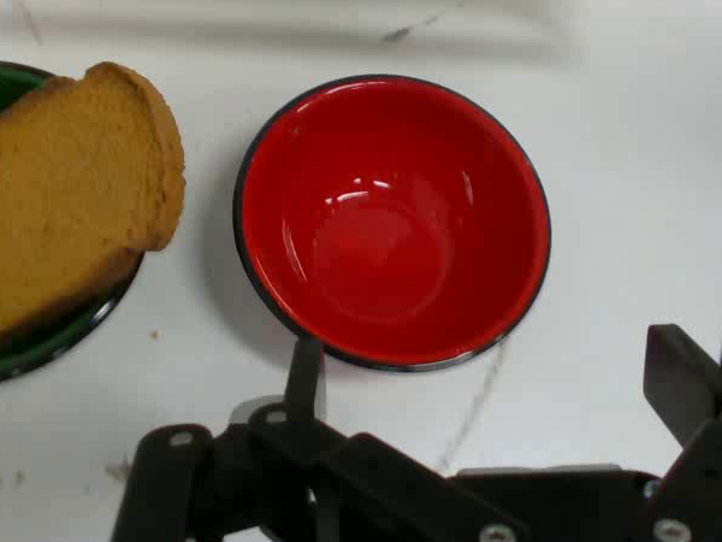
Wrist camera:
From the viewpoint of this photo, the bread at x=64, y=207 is 31.0 centimeters away.
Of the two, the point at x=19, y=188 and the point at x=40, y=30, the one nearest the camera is the point at x=19, y=188.
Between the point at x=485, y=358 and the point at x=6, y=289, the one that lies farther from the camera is the point at x=485, y=358.
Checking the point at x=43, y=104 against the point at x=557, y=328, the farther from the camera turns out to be the point at x=557, y=328.
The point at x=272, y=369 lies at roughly 34.9 centimeters from the camera.
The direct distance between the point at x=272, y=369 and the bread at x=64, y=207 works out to 11.8 centimeters.
